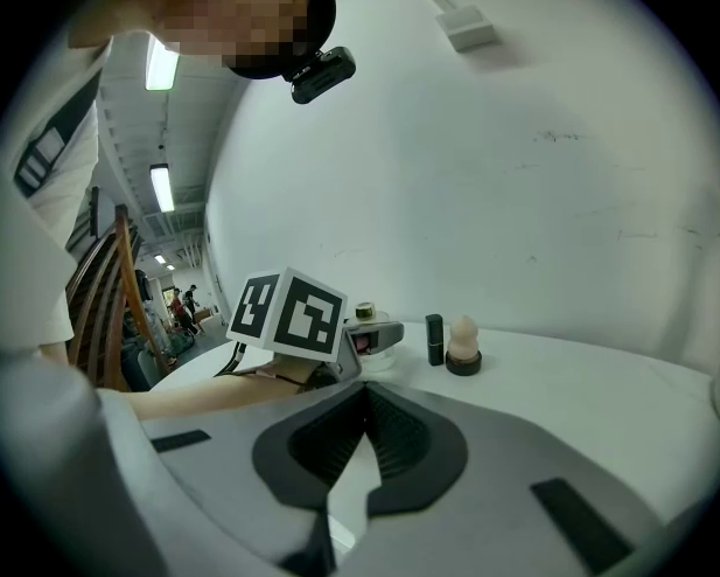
- What's the depth to the spot at (397, 194)? Use inches.
= 13
- Depth to the spot at (437, 375), please. Use inches.
= 9
- What's the distance to the small black tube at pixel (434, 338) from the camera position? Use inches.
= 9
- Which has the larger distance to the camera, the spot at (440, 326) or the spot at (338, 158)?
= spot at (338, 158)
- What is the distance between the camera and the spot at (338, 146)? Use inches.
= 15
- What depth does the camera see the spot at (239, 180) at? Use inches.
= 35
- Is the spot at (398, 166) less than 6 in from the camera?
= no
